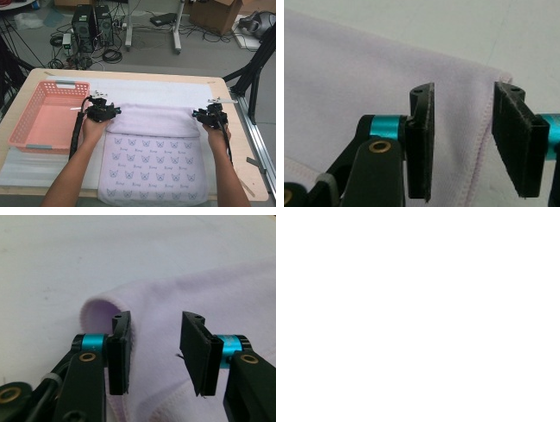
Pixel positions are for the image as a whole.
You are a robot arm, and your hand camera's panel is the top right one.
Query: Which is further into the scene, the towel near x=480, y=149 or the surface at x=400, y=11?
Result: the surface at x=400, y=11
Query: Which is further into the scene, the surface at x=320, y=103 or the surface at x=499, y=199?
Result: the surface at x=320, y=103
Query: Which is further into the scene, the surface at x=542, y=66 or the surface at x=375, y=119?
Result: the surface at x=542, y=66
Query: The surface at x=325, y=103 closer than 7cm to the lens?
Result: no
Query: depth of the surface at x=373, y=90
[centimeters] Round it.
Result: roughly 18cm
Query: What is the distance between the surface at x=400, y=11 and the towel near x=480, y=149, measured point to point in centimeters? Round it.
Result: roughly 14cm
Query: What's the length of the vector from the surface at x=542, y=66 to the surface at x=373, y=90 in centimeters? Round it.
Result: roughly 12cm
